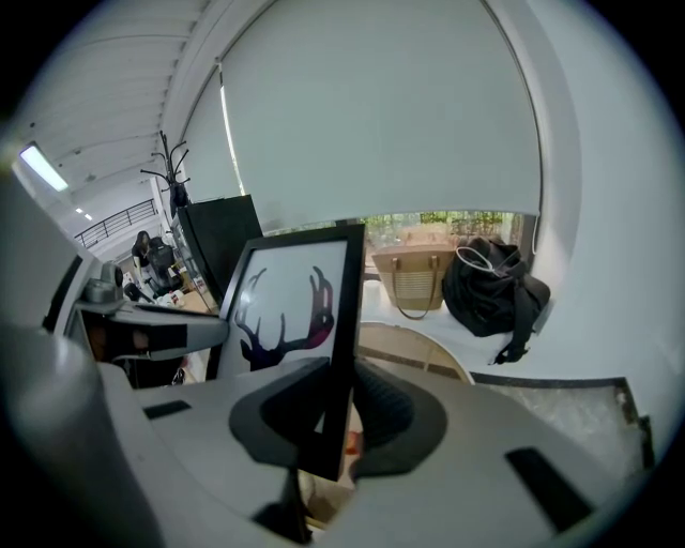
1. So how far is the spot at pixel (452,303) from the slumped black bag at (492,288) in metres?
~0.14 m
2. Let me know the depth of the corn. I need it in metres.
no corn visible
